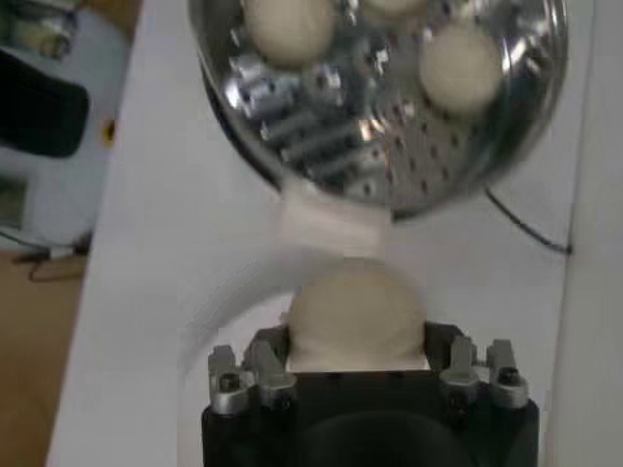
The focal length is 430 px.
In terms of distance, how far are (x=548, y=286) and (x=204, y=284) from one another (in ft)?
1.461

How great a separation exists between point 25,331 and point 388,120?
3.925 feet

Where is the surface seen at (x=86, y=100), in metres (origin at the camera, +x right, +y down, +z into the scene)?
(-0.499, -0.295, 0.998)

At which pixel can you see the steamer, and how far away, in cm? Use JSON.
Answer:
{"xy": [383, 100], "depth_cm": 38.9}

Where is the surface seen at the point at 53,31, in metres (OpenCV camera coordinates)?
(-0.609, -0.478, 1.071)

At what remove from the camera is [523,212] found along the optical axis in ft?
1.838

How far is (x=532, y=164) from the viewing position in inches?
22.36

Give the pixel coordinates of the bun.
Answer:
(357, 310)

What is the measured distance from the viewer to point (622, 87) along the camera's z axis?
0.542 metres

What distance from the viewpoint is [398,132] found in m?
0.390

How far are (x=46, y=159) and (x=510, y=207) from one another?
3.119 ft

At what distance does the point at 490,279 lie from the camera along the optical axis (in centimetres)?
54.8

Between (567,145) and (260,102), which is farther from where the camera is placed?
(567,145)

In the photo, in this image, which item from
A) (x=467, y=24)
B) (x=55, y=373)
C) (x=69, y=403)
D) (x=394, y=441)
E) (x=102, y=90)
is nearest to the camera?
(x=394, y=441)

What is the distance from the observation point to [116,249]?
0.499 metres

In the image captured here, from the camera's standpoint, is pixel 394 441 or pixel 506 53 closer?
pixel 394 441

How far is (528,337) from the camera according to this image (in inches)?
21.50

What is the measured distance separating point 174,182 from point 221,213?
0.210 feet

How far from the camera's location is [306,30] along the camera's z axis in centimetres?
34.4
